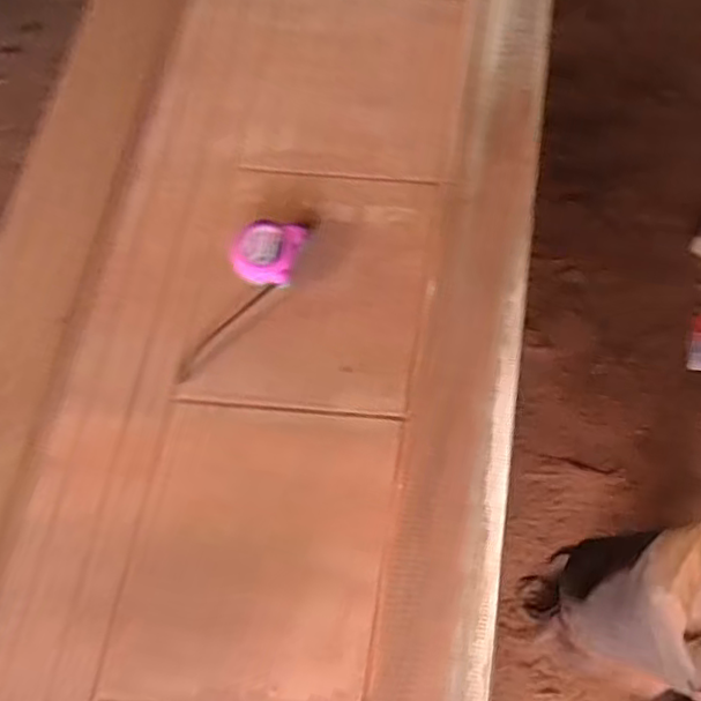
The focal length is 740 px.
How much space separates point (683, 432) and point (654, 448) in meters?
0.076

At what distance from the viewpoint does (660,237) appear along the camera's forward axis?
167.6 centimetres

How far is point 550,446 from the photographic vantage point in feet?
4.894

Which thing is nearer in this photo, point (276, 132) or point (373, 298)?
point (373, 298)

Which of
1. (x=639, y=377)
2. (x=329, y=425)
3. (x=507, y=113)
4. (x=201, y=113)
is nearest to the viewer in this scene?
(x=329, y=425)

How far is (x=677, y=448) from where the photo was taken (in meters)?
1.443

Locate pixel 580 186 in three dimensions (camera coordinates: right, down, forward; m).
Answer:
(0.583, -0.415, 1.815)

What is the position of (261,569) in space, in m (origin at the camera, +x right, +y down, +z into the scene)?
(-0.076, 0.203, 0.701)

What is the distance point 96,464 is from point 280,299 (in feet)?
0.790

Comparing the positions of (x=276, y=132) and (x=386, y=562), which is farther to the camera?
(x=276, y=132)

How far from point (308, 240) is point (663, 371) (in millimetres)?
1018

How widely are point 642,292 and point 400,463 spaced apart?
1.131m

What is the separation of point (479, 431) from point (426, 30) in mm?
541

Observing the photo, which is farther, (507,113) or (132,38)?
(132,38)

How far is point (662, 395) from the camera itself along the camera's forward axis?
1.504m

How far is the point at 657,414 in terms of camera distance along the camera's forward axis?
4.881 ft

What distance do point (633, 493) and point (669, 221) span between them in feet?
2.314

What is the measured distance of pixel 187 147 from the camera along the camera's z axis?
3.131 ft

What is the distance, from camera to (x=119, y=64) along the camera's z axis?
1034 mm

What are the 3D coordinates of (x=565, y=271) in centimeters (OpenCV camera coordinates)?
(50.6, -18.5, 168.2)

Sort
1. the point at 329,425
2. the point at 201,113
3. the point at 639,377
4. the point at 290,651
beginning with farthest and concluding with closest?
the point at 639,377, the point at 201,113, the point at 329,425, the point at 290,651

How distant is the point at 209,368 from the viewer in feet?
2.658

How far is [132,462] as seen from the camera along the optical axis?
77.8 centimetres
